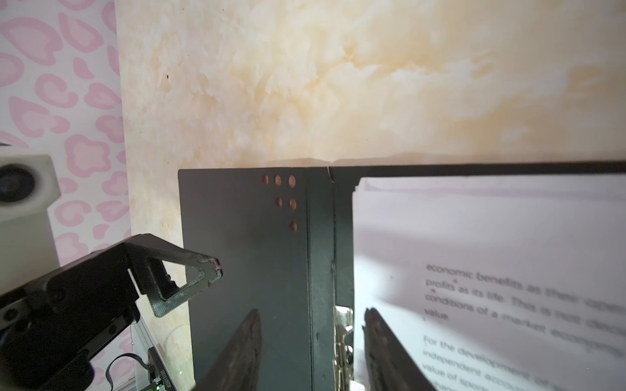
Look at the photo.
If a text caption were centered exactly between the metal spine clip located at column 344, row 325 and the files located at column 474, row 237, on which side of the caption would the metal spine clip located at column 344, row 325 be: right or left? left
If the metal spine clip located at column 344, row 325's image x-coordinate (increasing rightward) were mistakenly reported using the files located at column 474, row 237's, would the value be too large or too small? too large
